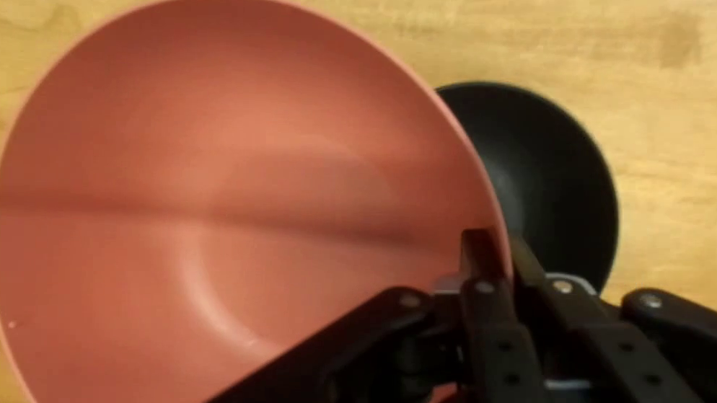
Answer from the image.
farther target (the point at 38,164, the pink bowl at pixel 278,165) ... the pink bowl at pixel 278,165
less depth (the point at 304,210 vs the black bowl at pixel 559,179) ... the point at 304,210
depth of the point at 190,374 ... 22 cm
